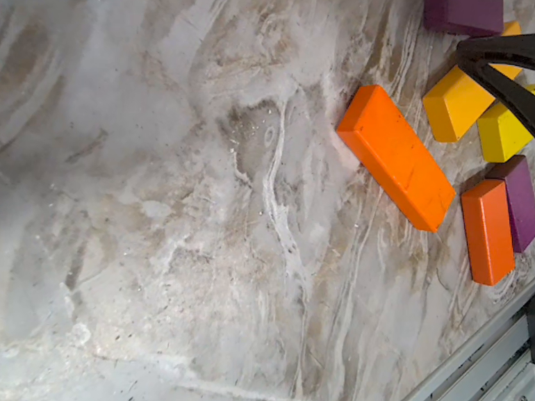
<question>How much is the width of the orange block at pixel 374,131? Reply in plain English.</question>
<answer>The physical width of the orange block at pixel 374,131 comes out to 3.4cm.</answer>
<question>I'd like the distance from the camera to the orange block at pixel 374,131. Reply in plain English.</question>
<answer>Along the camera's viewing axis, the orange block at pixel 374,131 is 24.0cm out.</answer>
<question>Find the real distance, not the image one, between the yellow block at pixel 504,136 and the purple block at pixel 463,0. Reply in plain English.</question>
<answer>Going straight from the yellow block at pixel 504,136 to the purple block at pixel 463,0 covers 9.0cm.</answer>
